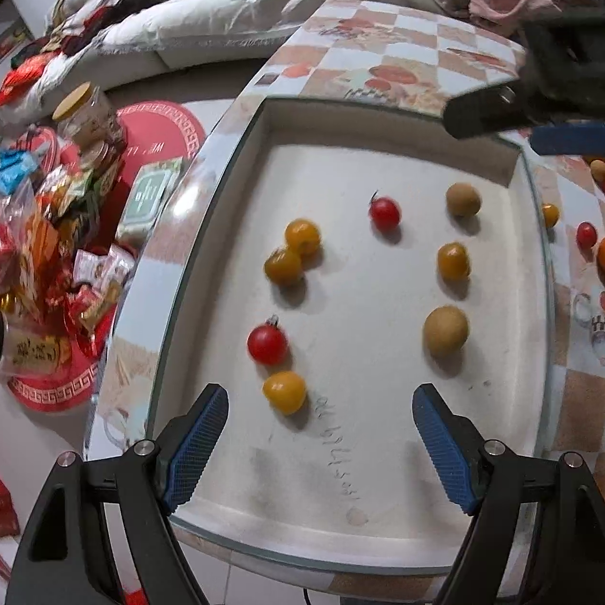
The physical width of the yellow cherry tomato at [284, 389] comes out to 2.2 cm.
The red tomato at [268, 344] has a width of 2.1 cm.
